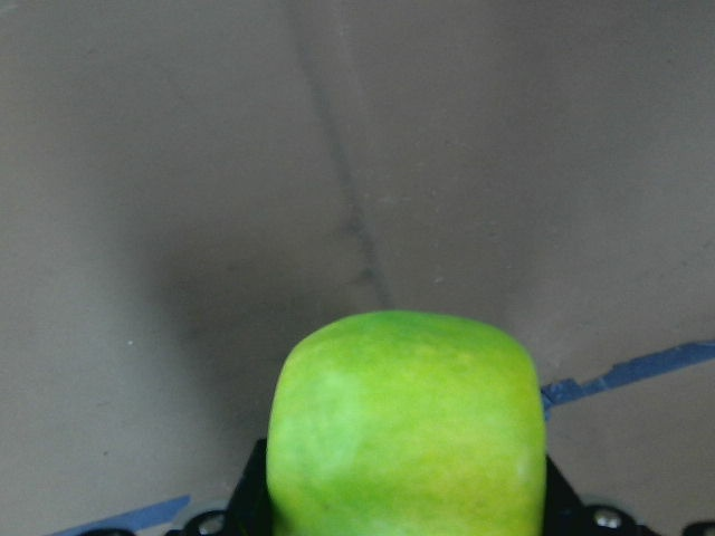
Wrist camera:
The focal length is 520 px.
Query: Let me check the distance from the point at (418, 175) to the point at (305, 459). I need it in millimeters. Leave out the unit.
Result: 111
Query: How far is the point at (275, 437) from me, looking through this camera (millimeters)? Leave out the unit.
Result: 126
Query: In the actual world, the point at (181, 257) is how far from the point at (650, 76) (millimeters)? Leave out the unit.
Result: 182
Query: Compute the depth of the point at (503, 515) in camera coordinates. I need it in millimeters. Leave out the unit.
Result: 114
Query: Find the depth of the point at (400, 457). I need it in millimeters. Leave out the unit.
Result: 111
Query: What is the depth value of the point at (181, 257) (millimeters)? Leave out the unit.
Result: 195
